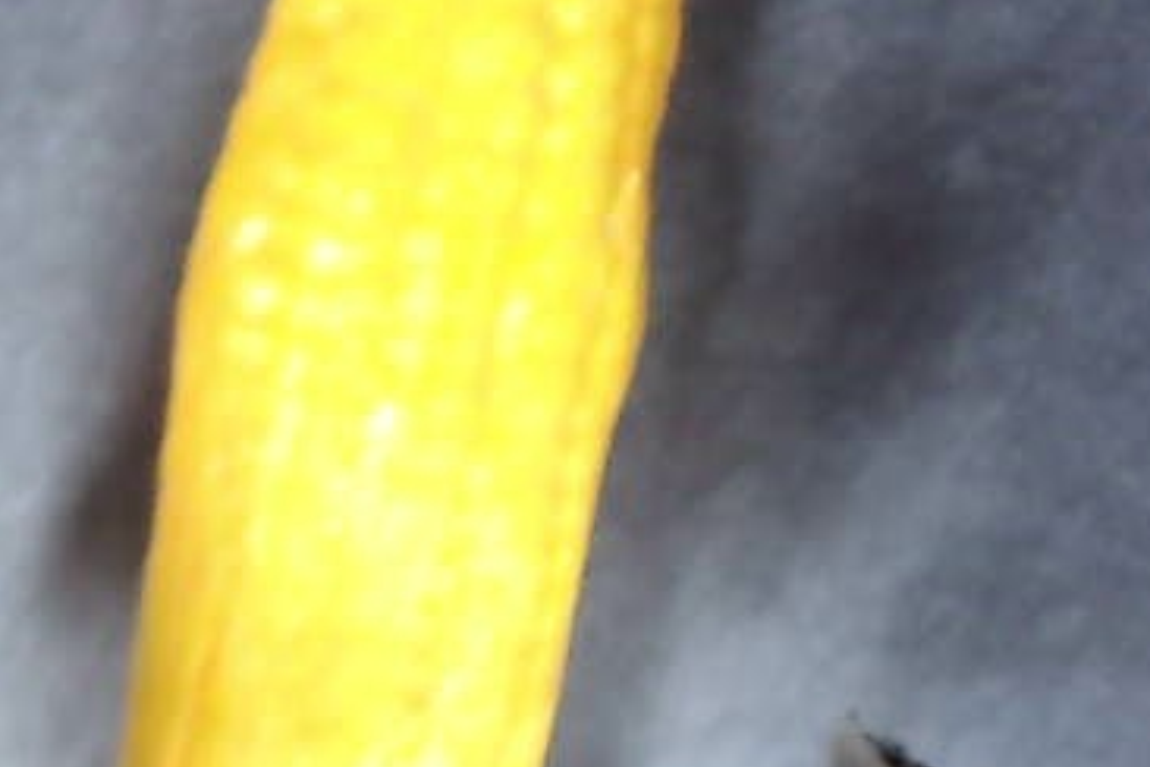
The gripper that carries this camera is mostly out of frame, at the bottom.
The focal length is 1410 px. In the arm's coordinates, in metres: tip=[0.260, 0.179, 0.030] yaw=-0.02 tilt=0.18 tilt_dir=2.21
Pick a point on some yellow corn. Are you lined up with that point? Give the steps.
Yellow corn: pixel (410, 319)
Going straight down, the gripper lands at: (366, 759)
Gap right in the picture ≈ 0.004 m
Gap up in the picture ≈ 0.043 m
Picture right, in the arm's axes = (cos(yaw), sin(yaw)) = (cos(-0.02), sin(-0.02)) = (1.000, -0.020)
Picture up, in the arm's axes = (-sin(yaw), cos(yaw)) = (0.020, 1.000)
Move = gap right · picture right + gap up · picture up = 0.004 · (1.000, -0.020) + 0.043 · (0.020, 1.000) = (0.005, 0.043) m
Target = tip + move = (0.260, 0.179) + (0.005, 0.043) = (0.265, 0.222) m
Length of the move = √(0.005² + 0.043²) = 0.043 m
Lined up (within 0.02 m)? 0.043 ≥ 0.02, so no
